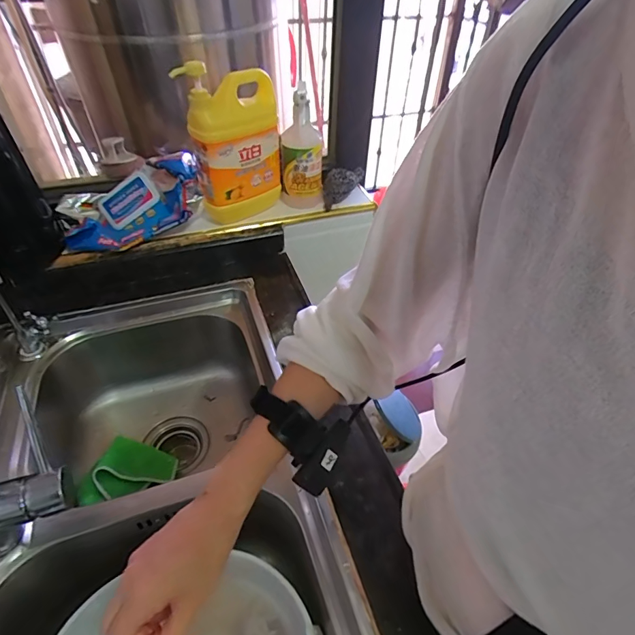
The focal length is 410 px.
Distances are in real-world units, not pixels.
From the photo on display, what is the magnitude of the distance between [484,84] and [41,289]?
698mm

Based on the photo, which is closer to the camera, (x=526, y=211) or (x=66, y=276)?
(x=526, y=211)

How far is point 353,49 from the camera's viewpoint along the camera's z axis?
0.745 metres

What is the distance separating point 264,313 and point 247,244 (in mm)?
166

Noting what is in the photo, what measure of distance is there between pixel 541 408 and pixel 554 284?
0.059 meters

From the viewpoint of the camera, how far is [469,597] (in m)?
0.312

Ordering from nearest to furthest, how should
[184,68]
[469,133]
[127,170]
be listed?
[469,133]
[184,68]
[127,170]

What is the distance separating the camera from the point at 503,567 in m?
0.248

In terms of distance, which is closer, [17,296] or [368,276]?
[368,276]

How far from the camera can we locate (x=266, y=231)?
2.484 feet

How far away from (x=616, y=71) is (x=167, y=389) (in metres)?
0.730

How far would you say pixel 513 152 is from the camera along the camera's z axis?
21.9cm

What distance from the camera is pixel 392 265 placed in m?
0.321

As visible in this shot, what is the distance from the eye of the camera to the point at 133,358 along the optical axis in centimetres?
71.6

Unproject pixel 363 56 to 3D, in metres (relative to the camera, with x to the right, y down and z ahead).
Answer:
(0.083, -0.474, 0.750)

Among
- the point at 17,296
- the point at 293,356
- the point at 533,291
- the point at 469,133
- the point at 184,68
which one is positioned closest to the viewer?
the point at 533,291

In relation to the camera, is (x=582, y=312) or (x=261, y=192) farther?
(x=261, y=192)

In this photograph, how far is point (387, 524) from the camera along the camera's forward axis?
1.397ft

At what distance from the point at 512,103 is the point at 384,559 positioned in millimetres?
399

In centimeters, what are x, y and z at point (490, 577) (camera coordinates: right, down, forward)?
(11.2, 16.8, 26.8)

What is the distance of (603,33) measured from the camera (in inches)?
7.08

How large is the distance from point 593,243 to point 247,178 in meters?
0.606

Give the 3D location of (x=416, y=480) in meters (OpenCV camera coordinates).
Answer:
(0.096, 0.158, 0.401)
